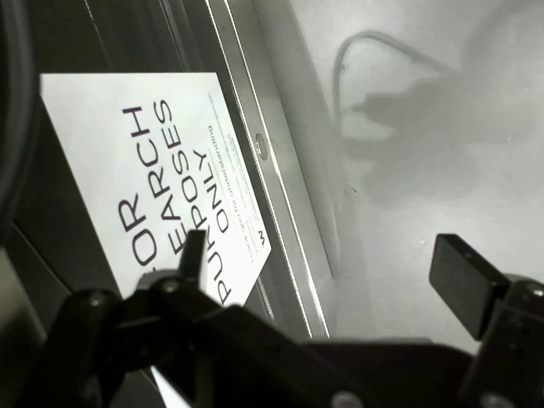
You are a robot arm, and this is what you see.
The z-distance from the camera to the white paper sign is 29.0 centimetres.
